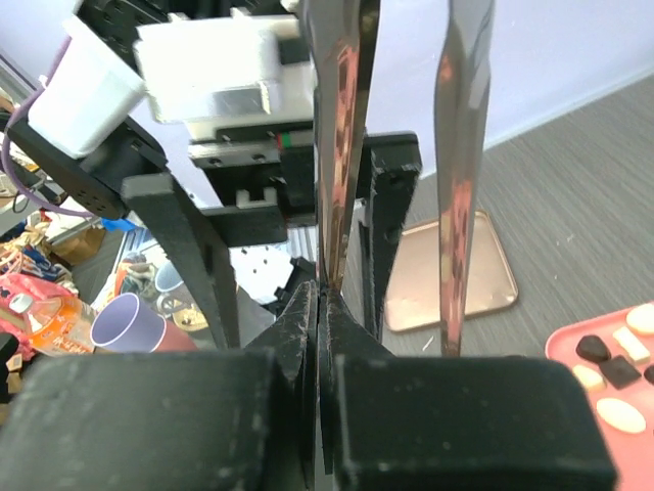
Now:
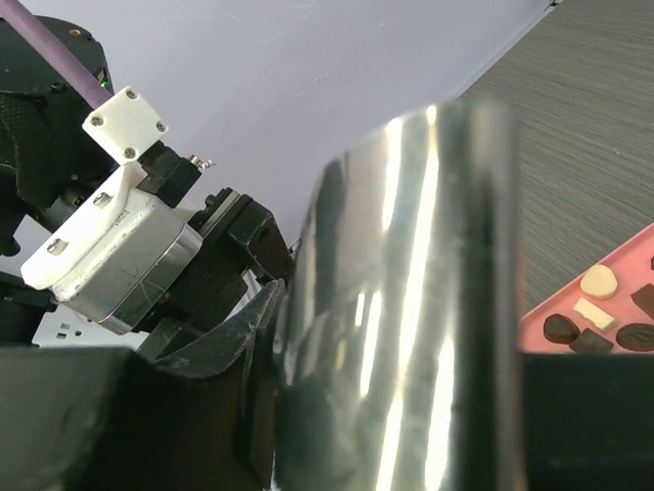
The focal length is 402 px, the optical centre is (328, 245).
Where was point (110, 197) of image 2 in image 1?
moved
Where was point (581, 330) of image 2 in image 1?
[614, 356]
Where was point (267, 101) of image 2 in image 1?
[382, 63]
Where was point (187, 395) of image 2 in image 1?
on the gripper
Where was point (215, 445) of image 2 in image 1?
on the gripper
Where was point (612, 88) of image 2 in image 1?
out of view
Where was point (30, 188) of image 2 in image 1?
moved
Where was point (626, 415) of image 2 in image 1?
on the gripper
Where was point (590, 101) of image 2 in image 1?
out of view
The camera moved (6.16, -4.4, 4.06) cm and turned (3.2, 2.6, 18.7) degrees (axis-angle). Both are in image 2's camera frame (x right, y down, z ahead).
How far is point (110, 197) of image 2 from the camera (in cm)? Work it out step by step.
Same point in image 1: it moved, so can't triangulate
Estimated depth: about 13.1 cm
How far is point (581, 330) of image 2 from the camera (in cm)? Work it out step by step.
Same point in image 1: (614, 356)
Lens distortion: small
With the camera's turn undone = (614, 356) rotated by (-3.2, -2.6, -18.7) degrees = (614, 283)
Shift in y = 283 - 330 = -47 px
Pixels from centre = 283 - 245 = 38 px
Depth = (focal length * move down - pixels from centre * move ahead) / shift = (402 * (-4.4) - 38 * 4.06) / (-47) = (-1768.8 - 154.28) / (-47) = -1923.08 / (-47) = 40.9 cm
